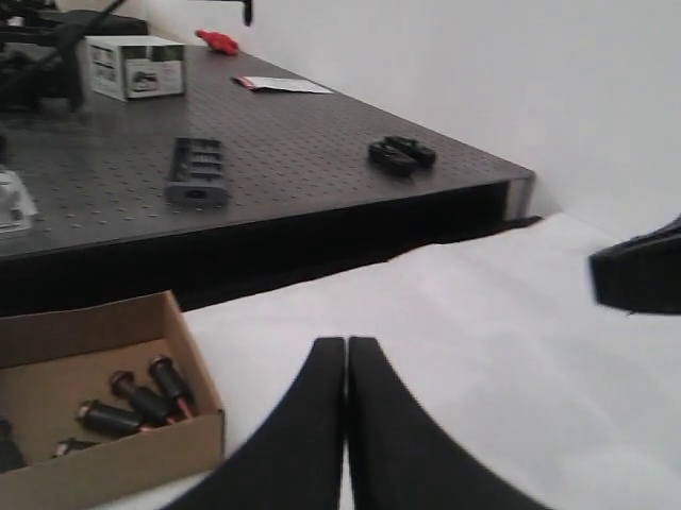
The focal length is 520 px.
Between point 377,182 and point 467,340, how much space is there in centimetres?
30.2

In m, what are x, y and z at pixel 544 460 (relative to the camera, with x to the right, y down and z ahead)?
(0.155, 0.175, 0.406)

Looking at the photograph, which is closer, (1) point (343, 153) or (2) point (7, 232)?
(2) point (7, 232)

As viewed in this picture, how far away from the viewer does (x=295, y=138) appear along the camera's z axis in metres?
0.90

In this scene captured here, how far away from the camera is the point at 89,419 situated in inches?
14.53

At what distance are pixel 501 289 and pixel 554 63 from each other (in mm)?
415

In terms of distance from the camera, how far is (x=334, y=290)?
0.58m

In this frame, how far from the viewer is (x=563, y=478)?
0.39 meters

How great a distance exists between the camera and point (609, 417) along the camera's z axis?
459 millimetres

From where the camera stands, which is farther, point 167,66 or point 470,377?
point 167,66

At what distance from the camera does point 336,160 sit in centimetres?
81.9

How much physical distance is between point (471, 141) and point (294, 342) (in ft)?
2.13

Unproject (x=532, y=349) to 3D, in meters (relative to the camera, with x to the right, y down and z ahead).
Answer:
(0.193, 0.118, 0.534)

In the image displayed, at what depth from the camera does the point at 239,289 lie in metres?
0.59

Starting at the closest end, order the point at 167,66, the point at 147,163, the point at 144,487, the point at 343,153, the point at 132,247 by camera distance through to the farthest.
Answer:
the point at 144,487 → the point at 132,247 → the point at 147,163 → the point at 343,153 → the point at 167,66

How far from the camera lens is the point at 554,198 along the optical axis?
2.920 feet

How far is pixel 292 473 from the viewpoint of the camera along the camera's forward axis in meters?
0.07

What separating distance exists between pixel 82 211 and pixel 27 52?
41.7 centimetres

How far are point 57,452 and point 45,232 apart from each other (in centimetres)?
23.4

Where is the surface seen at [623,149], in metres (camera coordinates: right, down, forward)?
(0.413, -0.123, 0.777)

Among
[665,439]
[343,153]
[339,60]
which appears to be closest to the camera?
[665,439]
